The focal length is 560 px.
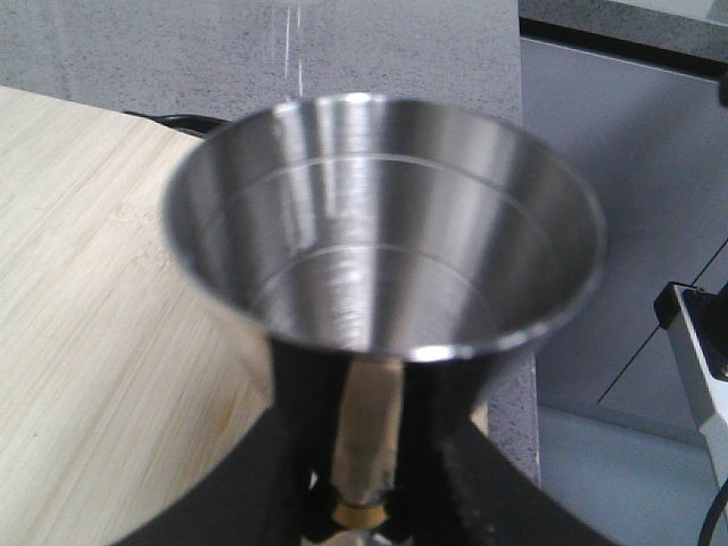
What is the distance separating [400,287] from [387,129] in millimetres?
32

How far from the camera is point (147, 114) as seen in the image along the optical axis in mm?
326

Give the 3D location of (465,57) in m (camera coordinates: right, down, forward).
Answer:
(0.083, -0.158, 0.462)

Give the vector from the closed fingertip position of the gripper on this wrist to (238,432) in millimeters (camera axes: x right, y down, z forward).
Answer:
(-38, 23, 57)

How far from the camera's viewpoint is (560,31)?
67.9 centimetres

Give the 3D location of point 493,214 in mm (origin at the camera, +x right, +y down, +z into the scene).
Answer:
(20, -6, 89)

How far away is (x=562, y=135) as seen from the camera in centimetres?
76.0

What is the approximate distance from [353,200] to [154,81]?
0.30 m

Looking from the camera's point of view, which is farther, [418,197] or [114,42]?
[114,42]

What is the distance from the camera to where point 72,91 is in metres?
0.33

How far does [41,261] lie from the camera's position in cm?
21.0

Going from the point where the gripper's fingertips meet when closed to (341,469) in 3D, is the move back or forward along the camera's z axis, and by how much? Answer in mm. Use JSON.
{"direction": "back", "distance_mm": 37}

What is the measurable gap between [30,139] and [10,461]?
161mm

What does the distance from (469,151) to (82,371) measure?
151 millimetres

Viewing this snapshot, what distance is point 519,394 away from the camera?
8.94 inches

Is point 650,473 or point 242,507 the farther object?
point 650,473

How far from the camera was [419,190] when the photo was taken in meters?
0.10

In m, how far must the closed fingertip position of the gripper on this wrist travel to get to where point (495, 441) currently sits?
0.11

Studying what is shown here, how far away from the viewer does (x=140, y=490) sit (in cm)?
15.7

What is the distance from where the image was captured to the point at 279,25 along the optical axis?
0.45 meters

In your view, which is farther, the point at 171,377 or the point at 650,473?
the point at 650,473

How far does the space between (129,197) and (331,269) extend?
167 mm

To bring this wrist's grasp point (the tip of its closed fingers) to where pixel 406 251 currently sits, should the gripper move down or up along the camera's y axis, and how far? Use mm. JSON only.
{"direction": "up", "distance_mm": 33}

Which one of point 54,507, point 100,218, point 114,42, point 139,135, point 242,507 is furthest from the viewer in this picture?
point 114,42

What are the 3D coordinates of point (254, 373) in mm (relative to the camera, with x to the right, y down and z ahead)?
(-12, 14, 63)

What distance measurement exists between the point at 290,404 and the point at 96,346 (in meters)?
0.15

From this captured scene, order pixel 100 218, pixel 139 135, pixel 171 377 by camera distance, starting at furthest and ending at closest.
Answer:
pixel 139 135
pixel 100 218
pixel 171 377
